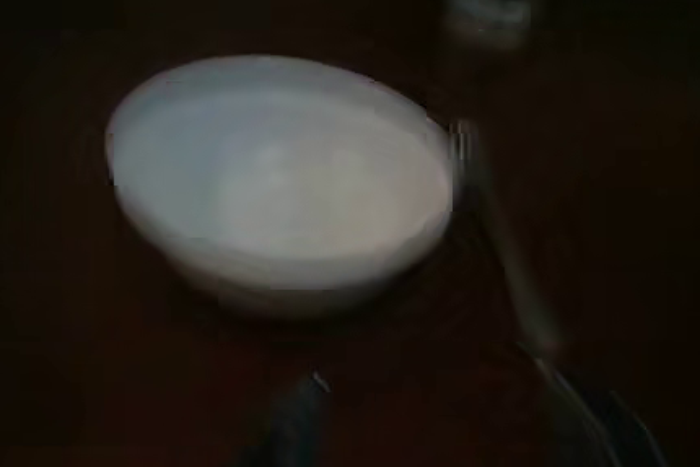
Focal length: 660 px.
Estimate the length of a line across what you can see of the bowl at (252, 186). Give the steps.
Physical size ~ 15.3 cm
Opposite edges: (114, 186), (453, 186)
Size in the image = 453 - 114 = 339 px
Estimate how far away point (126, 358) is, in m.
0.281
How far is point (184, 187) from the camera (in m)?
0.320
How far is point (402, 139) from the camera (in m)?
0.340
